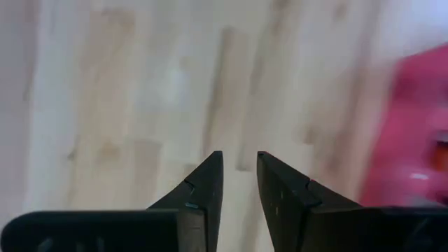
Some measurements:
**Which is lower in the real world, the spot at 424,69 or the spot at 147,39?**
spot at 147,39

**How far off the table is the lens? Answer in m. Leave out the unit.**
0.253

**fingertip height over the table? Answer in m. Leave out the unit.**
0.149

